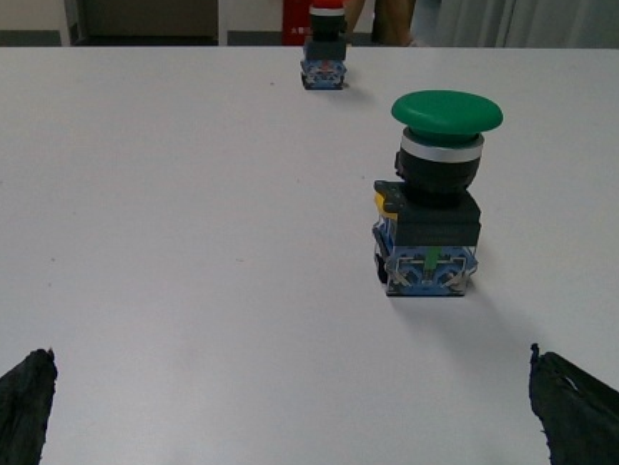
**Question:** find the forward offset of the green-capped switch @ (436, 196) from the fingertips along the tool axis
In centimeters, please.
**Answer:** around 12 cm

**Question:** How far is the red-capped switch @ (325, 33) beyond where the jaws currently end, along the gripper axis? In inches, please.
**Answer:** around 16 in

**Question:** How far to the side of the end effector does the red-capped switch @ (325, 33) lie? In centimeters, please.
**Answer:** 6 cm to the right

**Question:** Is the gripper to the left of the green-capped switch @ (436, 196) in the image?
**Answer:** yes

